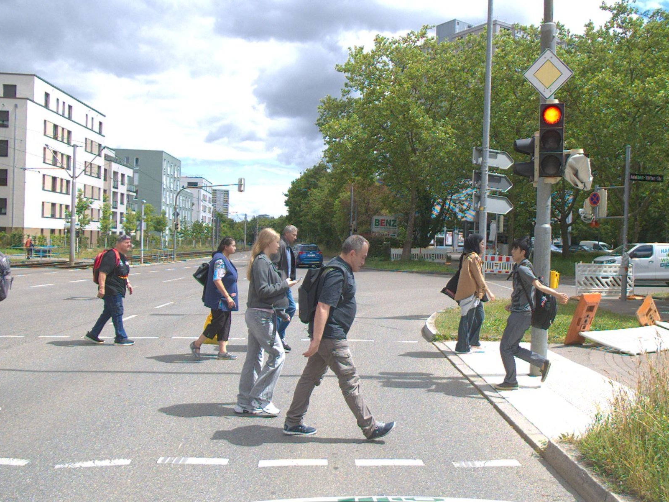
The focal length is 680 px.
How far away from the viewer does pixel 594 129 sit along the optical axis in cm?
3624

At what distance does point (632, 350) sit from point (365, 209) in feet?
164

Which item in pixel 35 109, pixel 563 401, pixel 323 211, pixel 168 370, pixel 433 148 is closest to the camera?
pixel 563 401

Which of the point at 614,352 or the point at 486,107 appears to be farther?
the point at 486,107

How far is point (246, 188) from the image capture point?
53327 millimetres

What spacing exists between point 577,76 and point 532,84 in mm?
501

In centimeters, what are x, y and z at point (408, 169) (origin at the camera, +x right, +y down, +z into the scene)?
(520, -547, 4742)

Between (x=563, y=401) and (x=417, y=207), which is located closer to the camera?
(x=563, y=401)

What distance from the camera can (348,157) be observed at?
4232cm

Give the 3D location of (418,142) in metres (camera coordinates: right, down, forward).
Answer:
(5.56, -6.81, 44.28)

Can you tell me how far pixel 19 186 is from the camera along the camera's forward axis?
71.1 metres

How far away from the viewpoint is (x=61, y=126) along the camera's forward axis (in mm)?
80027

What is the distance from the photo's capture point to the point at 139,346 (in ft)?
33.0

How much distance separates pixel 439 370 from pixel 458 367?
0.36 meters

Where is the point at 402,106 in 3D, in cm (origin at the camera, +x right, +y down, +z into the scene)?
(425, -858, 4201)

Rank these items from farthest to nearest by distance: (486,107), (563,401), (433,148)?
(433,148)
(486,107)
(563,401)

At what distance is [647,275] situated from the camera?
29.6m

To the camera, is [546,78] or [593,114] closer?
[546,78]

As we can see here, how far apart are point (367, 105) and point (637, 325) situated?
34.9m

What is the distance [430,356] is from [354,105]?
38.0 metres

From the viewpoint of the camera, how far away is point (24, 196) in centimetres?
7111

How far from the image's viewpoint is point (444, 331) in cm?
1107

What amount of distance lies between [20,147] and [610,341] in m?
72.0
